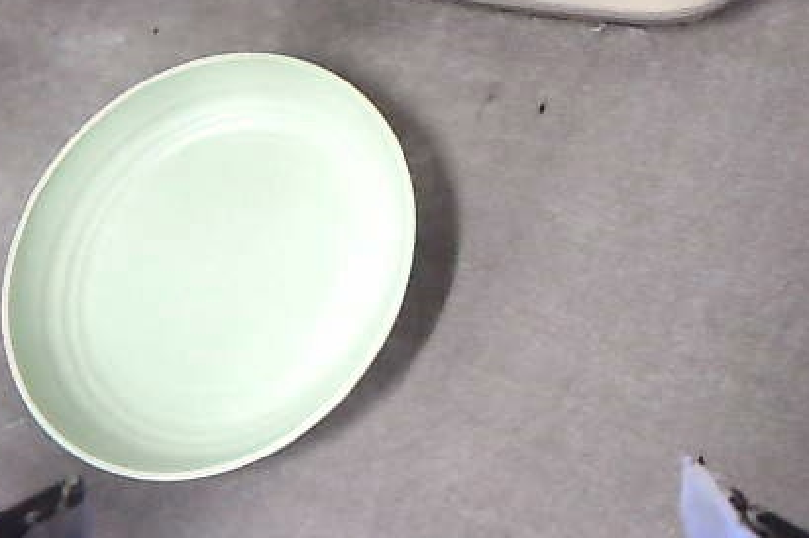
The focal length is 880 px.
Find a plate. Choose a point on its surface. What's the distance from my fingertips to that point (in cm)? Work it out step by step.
Where the fingertips would meet: at (393, 502), depth ≈ 13.4 cm
Plate: at (211, 256), depth ≈ 40.0 cm
Forward = object depth − fingertip depth = 40.0 − 13.4 = 26.6 cm
Right of the fingertips ≈ -8.3 cm
Down from the fingertips ≈ -6.0 cm
Distance = √(forward² + right² + down²) = √(26.6² + (-8.3)² + (-6.0)²) = 28.5 cm
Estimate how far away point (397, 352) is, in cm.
36.4
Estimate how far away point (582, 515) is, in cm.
32.5
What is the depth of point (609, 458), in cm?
32.8
